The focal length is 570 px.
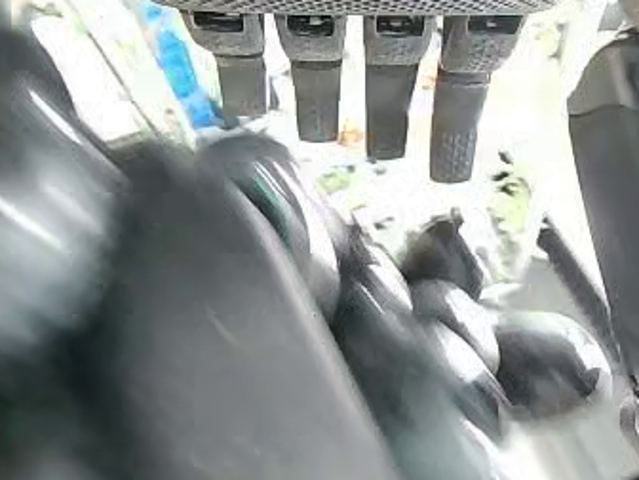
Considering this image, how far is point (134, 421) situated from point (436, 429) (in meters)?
0.048

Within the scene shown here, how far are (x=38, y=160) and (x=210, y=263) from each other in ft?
0.109

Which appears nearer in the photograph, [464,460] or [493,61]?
[464,460]

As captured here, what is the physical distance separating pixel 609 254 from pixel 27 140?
0.319 feet

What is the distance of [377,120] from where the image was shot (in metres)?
0.154

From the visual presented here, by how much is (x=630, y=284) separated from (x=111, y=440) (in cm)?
8.8

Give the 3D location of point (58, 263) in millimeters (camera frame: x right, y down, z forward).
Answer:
(-43, 3, 99)

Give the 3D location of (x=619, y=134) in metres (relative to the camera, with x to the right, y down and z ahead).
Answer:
(0.041, -0.014, 0.076)

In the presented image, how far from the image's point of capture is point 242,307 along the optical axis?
0.096m

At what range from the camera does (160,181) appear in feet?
0.344

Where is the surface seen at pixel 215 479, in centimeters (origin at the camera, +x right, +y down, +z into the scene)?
(-1.3, 3.1, 7.9)

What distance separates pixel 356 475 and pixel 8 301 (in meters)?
0.063

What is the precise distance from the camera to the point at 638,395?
0.350 feet

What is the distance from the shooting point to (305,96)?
155mm

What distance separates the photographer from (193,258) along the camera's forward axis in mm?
100

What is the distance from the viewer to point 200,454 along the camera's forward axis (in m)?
0.078

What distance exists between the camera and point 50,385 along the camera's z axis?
101mm

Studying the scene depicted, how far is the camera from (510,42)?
0.368 feet

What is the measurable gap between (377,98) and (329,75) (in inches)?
0.60
